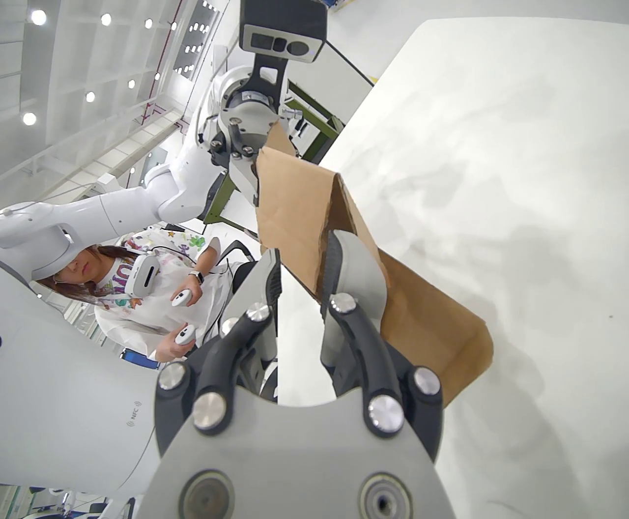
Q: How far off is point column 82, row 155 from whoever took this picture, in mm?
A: 4265 mm.
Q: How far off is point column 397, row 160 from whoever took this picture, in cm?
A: 35.3 cm.
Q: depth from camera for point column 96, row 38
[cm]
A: 340.1 cm.
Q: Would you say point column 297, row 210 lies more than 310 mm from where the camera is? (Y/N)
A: N.
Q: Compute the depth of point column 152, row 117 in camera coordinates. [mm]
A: 5285 mm.
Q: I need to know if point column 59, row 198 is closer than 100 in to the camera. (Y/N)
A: N.
